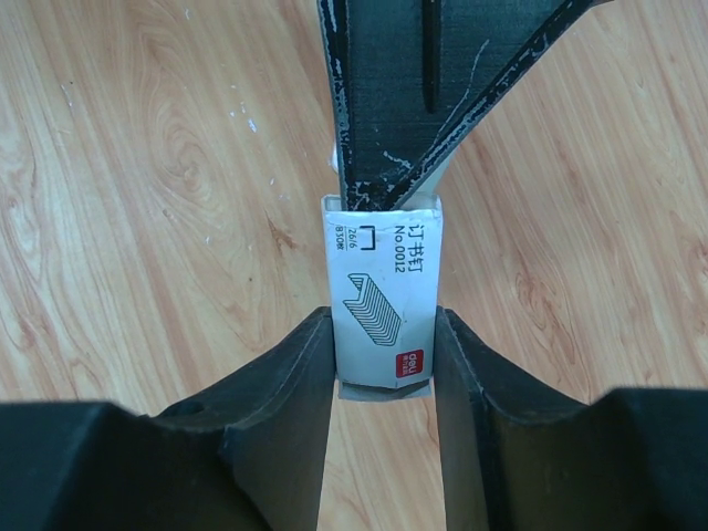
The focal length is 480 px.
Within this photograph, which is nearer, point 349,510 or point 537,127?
point 349,510

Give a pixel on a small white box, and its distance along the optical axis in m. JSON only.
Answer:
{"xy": [383, 297], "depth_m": 0.128}

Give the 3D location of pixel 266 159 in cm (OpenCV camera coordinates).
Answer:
(-5.5, -6.7, 30.5)

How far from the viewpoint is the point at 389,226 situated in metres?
0.120

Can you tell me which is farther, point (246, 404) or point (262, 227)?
point (262, 227)

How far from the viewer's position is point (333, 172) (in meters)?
0.317

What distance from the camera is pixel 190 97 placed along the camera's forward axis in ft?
0.974

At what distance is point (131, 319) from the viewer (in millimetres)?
274

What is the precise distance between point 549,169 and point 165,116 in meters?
0.280

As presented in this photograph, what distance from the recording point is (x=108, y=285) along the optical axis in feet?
0.895

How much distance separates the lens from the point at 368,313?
130 millimetres

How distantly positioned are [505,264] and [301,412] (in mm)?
284

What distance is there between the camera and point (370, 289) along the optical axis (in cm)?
12.7

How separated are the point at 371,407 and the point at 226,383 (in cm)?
23.0

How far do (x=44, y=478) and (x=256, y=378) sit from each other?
5.8 centimetres

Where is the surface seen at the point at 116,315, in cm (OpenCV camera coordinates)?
(-13.2, 2.8, 27.2)

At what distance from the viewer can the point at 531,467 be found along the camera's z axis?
0.050 metres

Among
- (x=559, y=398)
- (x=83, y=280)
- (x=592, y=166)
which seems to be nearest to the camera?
(x=559, y=398)
